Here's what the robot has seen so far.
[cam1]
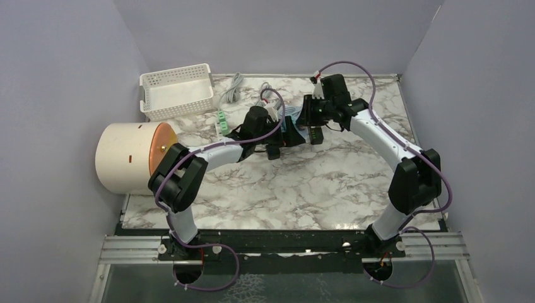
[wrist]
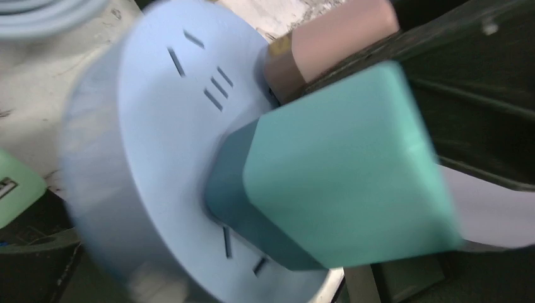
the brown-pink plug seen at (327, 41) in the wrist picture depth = 0.09 metres
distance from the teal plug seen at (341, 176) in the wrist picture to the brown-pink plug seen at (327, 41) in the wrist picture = 0.06 metres
